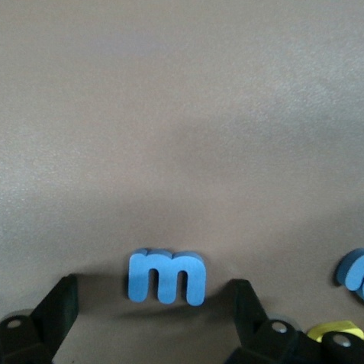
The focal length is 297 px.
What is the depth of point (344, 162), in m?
0.14
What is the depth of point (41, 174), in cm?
14.4
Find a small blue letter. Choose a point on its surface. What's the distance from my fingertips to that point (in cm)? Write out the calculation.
Where the fingertips would meet: at (155, 295), depth ≈ 16.4 cm
Small blue letter: at (166, 278), depth ≈ 13.9 cm
Ahead = object depth − fingertip depth = 13.9 − 16.4 = -2.5 cm
Right of the fingertips ≈ 0.6 cm
Down from the fingertips ≈ -1.8 cm
Straight-line distance = √(ahead² + right² + down²) = √((-2.5)² + 0.6² + (-1.8)²) = 3.1 cm
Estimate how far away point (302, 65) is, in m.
0.14
